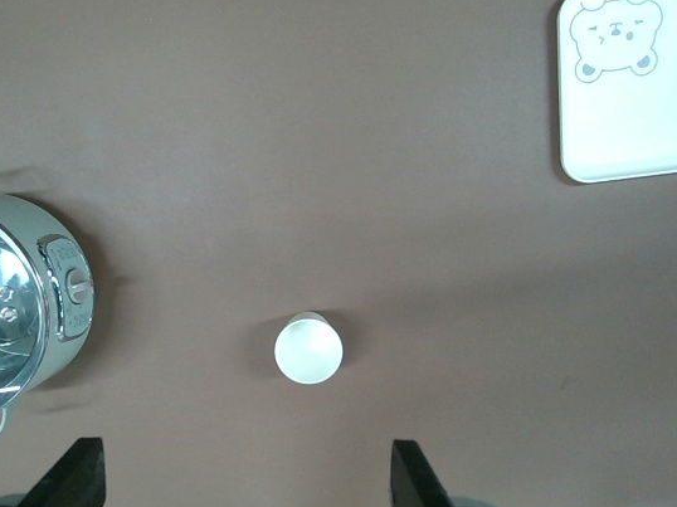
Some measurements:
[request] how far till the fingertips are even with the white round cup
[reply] 38.2 centimeters.
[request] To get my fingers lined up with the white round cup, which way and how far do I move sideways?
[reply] Right by 4.4 centimeters.
